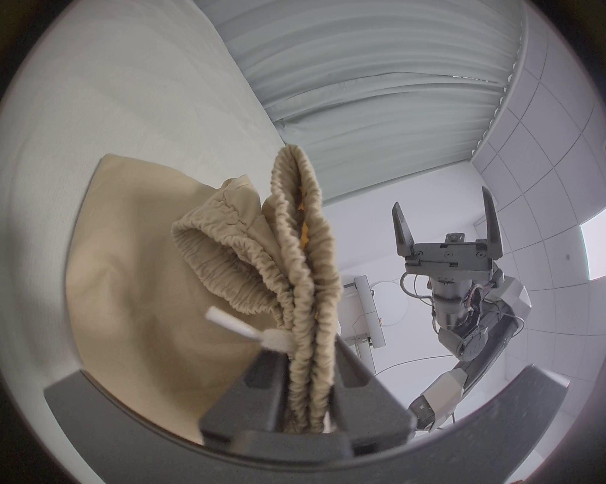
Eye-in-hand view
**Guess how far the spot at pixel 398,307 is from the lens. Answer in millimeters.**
About 2132 millimeters.

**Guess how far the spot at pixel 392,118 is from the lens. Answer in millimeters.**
About 1061 millimeters.

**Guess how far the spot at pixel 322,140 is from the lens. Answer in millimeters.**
About 1223 millimeters.

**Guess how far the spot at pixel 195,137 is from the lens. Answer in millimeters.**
About 208 millimeters.

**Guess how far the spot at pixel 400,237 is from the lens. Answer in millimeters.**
About 188 millimeters.

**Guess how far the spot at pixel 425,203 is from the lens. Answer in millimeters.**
About 1759 millimeters.

